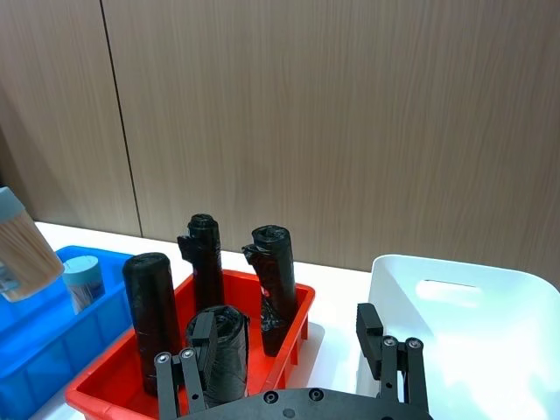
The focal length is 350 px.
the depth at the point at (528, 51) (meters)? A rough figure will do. The depth is 0.44 meters.
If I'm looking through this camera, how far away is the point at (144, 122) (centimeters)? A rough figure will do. About 66 centimeters from the camera.
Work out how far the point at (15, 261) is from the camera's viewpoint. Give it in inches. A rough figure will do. Roughly 10 inches from the viewpoint.
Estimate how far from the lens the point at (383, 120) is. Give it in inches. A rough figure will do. Around 21 inches.
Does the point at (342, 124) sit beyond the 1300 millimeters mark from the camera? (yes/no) no
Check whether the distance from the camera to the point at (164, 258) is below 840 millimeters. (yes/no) yes
